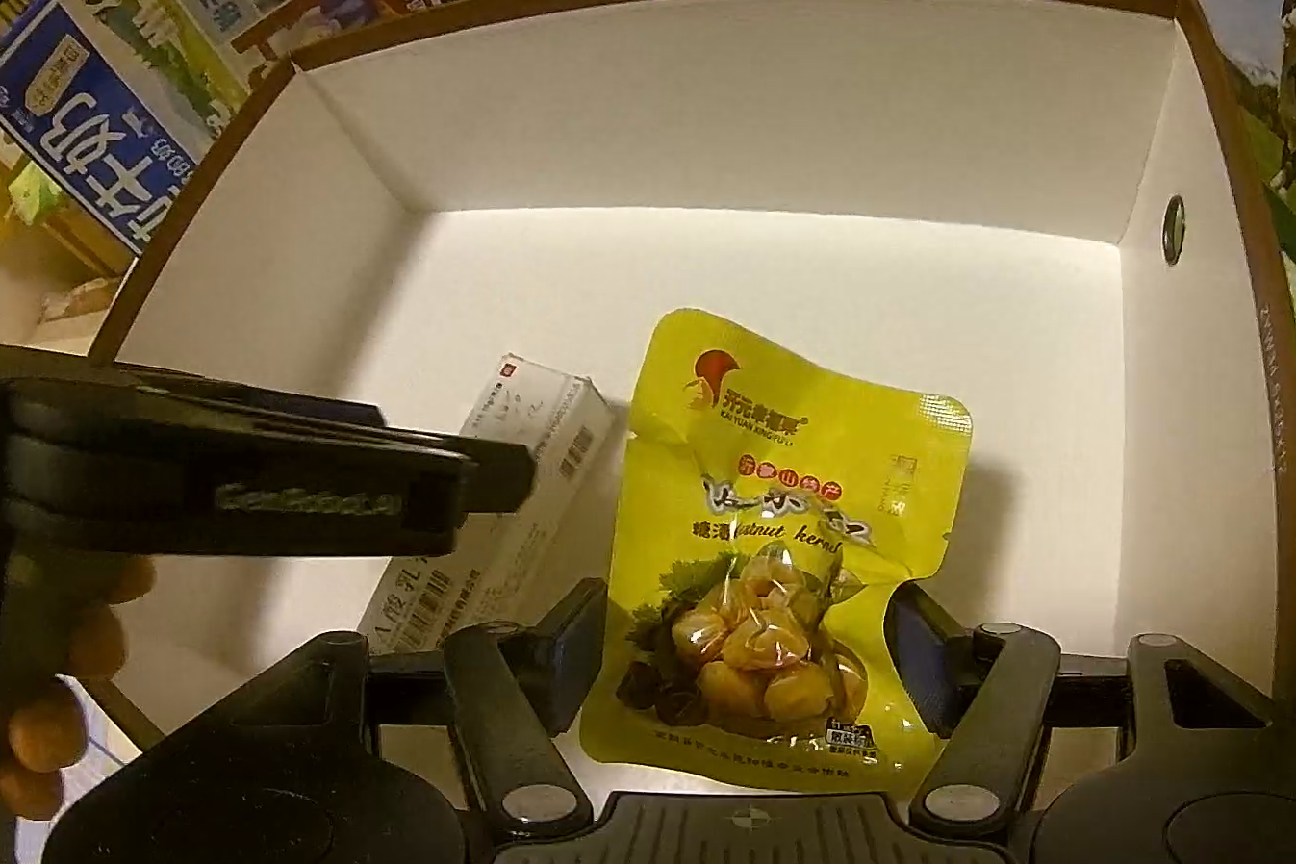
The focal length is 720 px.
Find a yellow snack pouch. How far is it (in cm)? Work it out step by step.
Position in the image: (786, 494)
Edge pixels: (616, 531), (913, 578)
Apparent size = √((913 − 616)² + (578 − 531)²) = 301 px
Physical size ≈ 5.9 cm
Depth = focal length × physical size / apparent size = 720 × 5.9 / 301 = 14.1 cm
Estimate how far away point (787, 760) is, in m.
0.124
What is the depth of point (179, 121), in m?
0.294
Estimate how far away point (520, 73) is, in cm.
23.4
